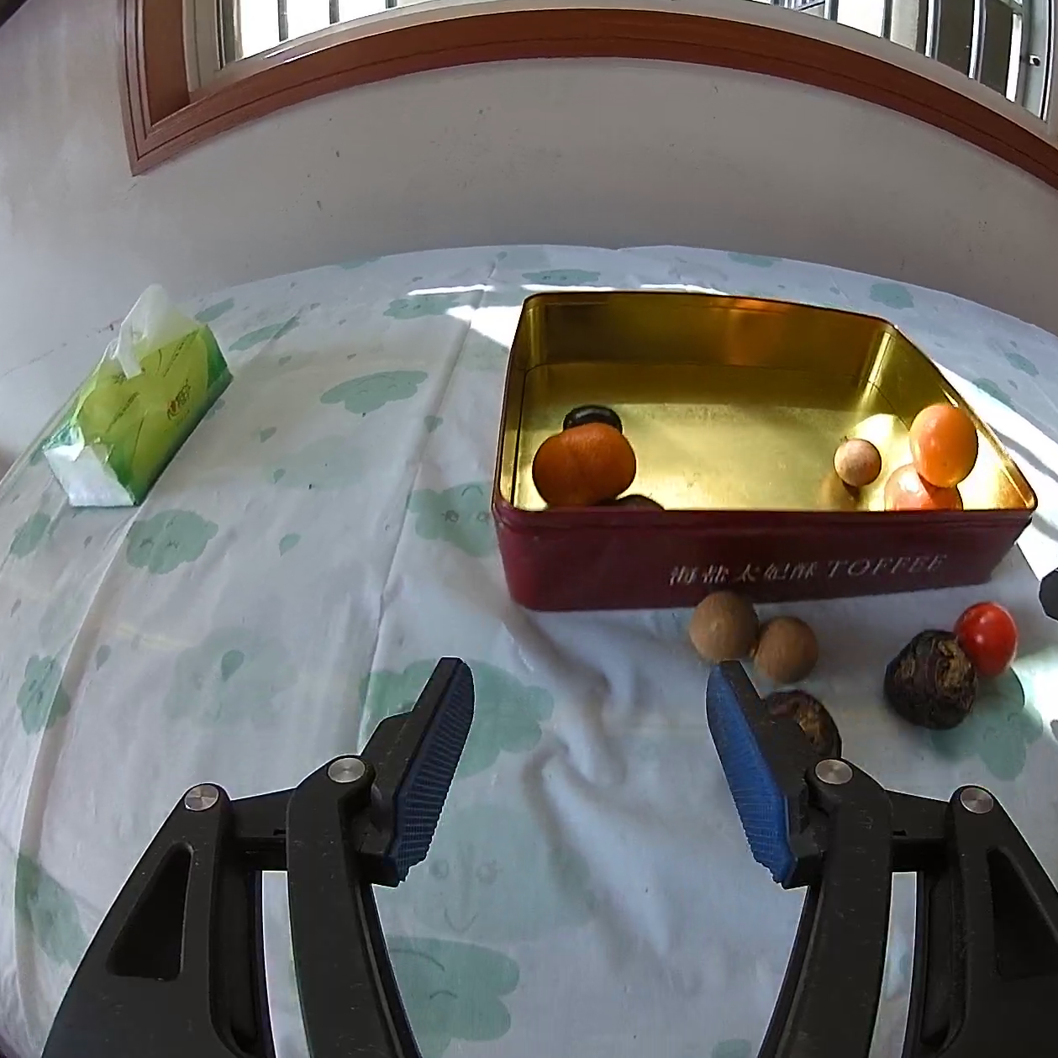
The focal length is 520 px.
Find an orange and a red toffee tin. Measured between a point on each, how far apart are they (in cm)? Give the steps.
Orange: at (583, 465), depth ≈ 19.7 cm
Red toffee tin: at (753, 562), depth ≈ 17.4 cm
Difference across the image ≈ 6.9 cm
Depth difference = 19.7 - 17.4 = 2.3 cm
Straight-line distance = sqrt(difference across the image^2 + depth difference^2) = sqrt(6.9^2 + 2.3^2) = 7.3 cm
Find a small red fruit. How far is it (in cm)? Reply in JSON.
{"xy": [985, 637], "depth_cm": 15.4}
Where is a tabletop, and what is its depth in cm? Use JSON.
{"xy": [164, 637], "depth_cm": 17.2}
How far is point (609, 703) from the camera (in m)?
0.17
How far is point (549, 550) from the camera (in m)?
0.17
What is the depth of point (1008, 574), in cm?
20.1
